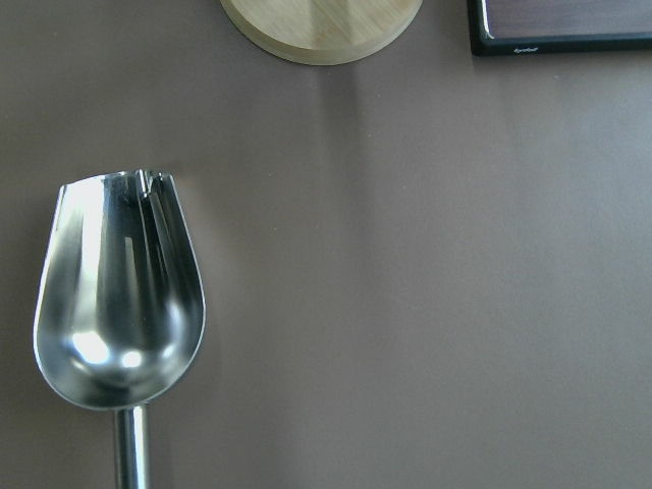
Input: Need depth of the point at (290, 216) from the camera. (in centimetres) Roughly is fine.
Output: 31 cm or so.
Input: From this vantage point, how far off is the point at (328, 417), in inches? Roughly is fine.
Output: Its depth is about 12 in.
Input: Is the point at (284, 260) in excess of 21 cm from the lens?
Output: Yes
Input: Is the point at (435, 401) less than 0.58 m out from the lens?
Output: Yes
